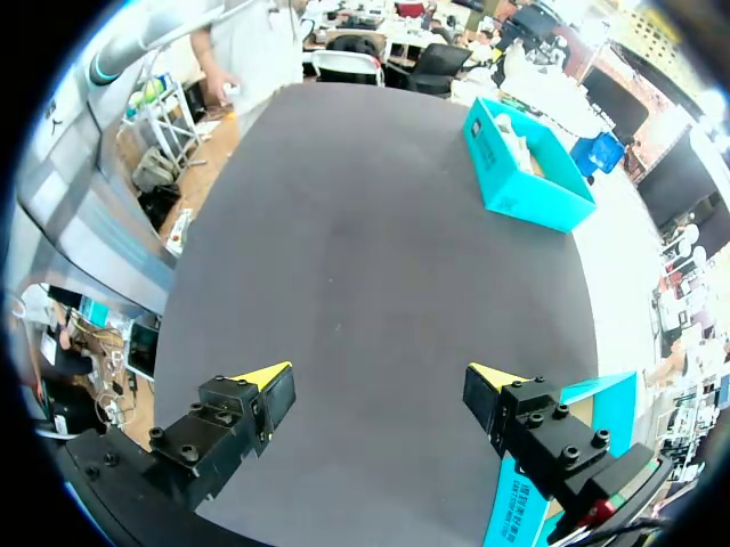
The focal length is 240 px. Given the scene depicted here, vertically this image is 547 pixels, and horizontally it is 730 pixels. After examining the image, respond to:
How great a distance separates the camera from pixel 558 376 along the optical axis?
37.5 cm

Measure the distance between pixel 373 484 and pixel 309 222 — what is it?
467mm

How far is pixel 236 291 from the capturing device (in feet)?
1.172

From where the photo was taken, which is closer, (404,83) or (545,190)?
(545,190)

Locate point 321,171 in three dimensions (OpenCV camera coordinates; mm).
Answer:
(-132, -239, 479)

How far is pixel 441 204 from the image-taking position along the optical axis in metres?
0.486

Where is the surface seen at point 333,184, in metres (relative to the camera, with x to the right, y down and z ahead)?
(-0.099, -0.202, 0.469)

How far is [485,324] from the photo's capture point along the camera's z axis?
397 mm

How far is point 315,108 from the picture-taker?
1.924ft

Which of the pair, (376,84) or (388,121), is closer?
(388,121)

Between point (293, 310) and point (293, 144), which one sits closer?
point (293, 310)

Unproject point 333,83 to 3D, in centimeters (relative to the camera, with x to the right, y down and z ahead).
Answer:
(-18.1, -75.3, 67.8)

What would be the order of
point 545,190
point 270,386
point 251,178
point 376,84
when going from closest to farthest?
1. point 270,386
2. point 545,190
3. point 251,178
4. point 376,84

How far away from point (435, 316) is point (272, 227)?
1.101 ft

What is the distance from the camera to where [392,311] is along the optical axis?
38.4cm

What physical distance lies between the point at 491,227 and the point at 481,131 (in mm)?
278

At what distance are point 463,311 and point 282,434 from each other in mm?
362

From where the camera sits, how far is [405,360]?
35.6 centimetres

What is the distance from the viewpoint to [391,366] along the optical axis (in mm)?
351

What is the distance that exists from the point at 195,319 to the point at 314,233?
0.272m

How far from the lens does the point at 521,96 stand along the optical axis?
7.760 ft

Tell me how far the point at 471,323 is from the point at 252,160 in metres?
0.604

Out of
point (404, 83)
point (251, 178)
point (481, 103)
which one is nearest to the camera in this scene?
point (251, 178)
